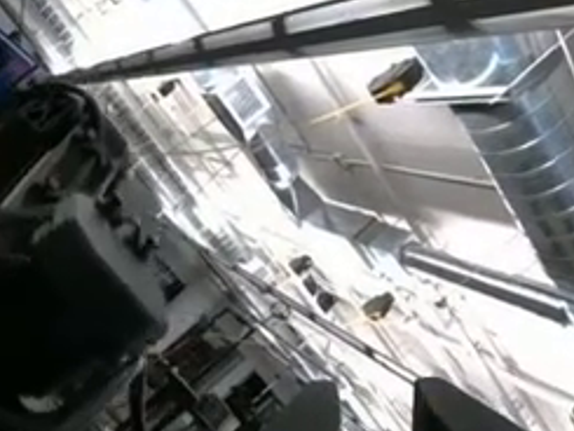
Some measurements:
Using depth, how far is pixel (233, 305) from pixel (205, 317), in m? Leave out the unit. -> 0.20
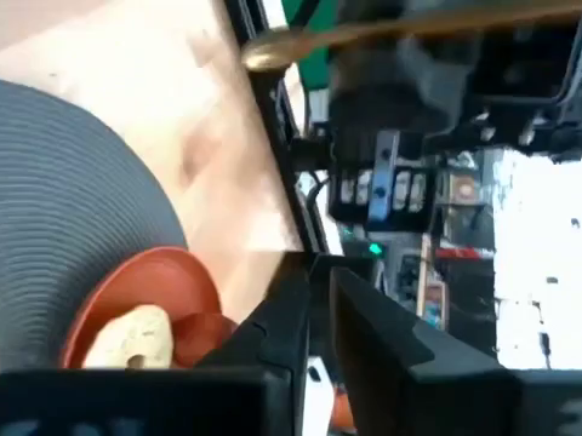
Using depth, how far is pixel (30, 187) from pixel (577, 223), in m? Leave out the unit. -> 4.40
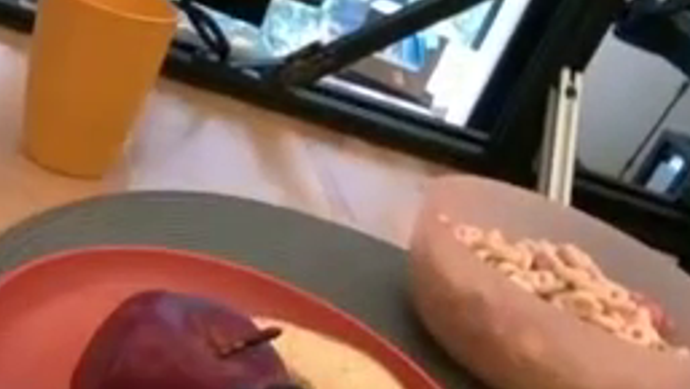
Using depth, how far is pixel (624, 4) from pixel (302, 130), in m? Leave out the unit. -> 0.29
